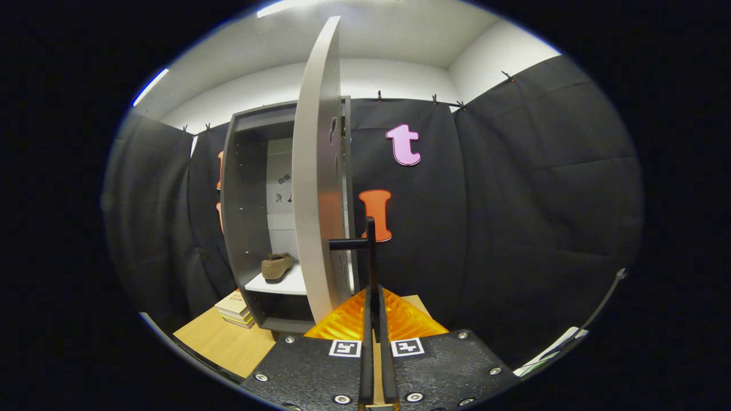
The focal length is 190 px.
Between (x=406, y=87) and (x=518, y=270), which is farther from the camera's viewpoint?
(x=406, y=87)

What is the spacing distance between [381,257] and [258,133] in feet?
2.699

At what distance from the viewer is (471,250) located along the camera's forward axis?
931 mm

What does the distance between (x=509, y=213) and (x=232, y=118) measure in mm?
1208

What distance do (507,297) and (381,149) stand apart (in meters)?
1.119

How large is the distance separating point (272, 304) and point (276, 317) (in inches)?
3.29

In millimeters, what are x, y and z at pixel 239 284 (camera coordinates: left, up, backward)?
(387, -241, -410)

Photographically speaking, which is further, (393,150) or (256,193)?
(393,150)

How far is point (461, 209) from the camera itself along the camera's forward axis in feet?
3.059

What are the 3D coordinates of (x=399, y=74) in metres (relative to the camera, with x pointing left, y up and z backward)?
(-0.230, 1.301, -1.106)

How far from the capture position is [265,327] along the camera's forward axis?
0.437 meters

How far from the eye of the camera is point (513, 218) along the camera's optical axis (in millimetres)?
717

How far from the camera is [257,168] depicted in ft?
1.935

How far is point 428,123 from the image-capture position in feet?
3.047

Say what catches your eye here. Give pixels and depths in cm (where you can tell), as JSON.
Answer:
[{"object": "white shelf", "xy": [281, 287], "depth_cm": 45.8}, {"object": "grey cabinet", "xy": [240, 217], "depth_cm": 47.7}, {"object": "wooden table", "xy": [228, 342]}, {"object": "cabinet door", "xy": [317, 188]}]

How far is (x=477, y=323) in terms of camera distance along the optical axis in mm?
810

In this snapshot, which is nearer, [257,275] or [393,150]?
[257,275]

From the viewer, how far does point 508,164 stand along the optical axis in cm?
71.9
